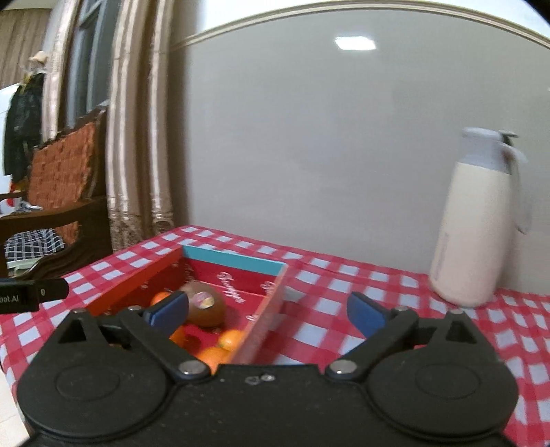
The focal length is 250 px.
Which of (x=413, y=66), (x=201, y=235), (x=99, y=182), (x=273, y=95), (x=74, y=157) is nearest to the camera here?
(x=413, y=66)

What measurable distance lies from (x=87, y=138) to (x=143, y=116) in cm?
31.0

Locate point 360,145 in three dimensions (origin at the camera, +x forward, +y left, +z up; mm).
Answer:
(439, -173, 164)

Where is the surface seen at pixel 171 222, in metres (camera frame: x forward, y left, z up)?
(0.681, 0.273, 0.029)

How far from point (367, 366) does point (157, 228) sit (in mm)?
699

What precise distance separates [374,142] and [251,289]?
0.337 meters

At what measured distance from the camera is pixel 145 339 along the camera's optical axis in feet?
0.217

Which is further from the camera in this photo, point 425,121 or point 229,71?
point 229,71

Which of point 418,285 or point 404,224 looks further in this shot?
point 404,224

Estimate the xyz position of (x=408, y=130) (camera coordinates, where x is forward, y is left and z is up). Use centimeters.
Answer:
(38.5, -25.1, 18.5)

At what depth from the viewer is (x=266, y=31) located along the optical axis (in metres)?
0.454

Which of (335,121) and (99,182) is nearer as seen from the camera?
(335,121)

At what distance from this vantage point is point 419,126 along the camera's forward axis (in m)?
0.372

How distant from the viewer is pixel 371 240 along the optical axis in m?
0.477

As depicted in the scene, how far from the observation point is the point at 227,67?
526mm

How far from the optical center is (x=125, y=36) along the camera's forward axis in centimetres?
48.0

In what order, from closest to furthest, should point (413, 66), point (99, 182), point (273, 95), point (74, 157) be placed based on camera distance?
point (413, 66) → point (273, 95) → point (99, 182) → point (74, 157)

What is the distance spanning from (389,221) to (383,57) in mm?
320

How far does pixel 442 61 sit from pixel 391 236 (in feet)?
1.193

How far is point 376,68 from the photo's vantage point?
0.377m

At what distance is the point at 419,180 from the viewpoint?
0.400 m

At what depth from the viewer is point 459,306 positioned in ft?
0.962

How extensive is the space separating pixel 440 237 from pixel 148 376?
40.6 centimetres
